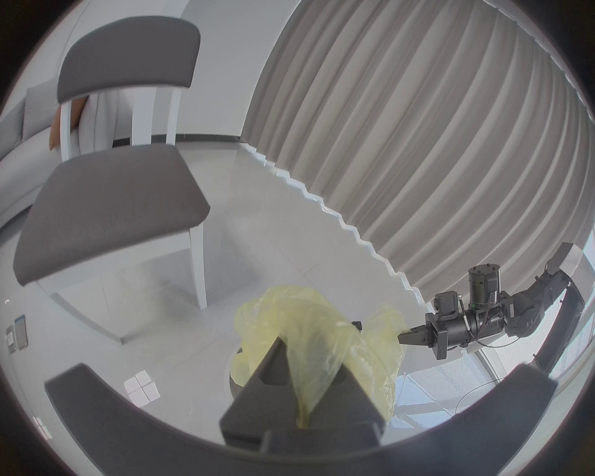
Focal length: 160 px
sensor-to-point at (336, 93) distance (feet): 3
camera depth of the point at (226, 172) (feet): 4
the point at (265, 149) depth estimate (feet): 5
true distance the point at (173, 249) to the point at (265, 149) (feet): 6
closer: the point at (374, 189) or the point at (173, 249): point at (173, 249)
sensor-to-point at (310, 125) distance (feet): 4
the point at (258, 164) depth (from camera) (feet): 5
